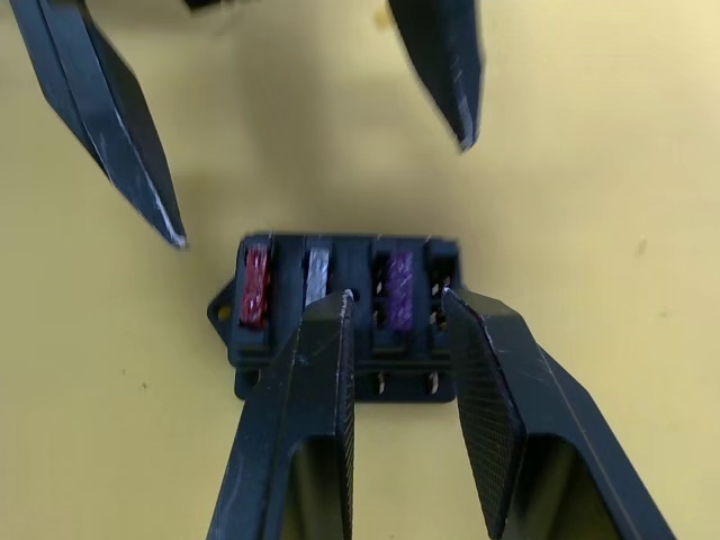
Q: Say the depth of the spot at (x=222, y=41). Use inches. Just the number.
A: 6.3
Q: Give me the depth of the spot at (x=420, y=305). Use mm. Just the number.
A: 122
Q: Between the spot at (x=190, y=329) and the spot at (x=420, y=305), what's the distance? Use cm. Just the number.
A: 6.8
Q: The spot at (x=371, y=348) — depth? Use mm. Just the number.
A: 117
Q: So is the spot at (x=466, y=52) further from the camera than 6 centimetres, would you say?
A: yep
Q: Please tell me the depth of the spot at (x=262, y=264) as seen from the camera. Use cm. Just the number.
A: 11.9
